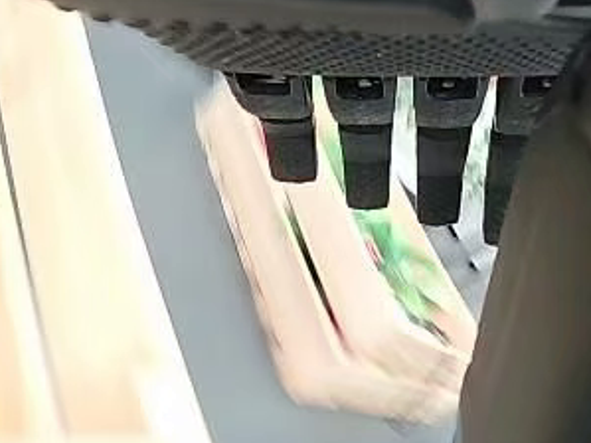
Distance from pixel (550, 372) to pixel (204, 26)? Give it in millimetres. approx. 56 millimetres
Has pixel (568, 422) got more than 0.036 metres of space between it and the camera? yes
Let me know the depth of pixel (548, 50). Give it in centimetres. approx. 7.2 centimetres
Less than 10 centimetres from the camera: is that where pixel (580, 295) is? yes
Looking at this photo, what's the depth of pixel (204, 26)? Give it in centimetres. approx. 7.4 centimetres
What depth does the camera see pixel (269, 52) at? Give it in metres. approx. 0.087 metres
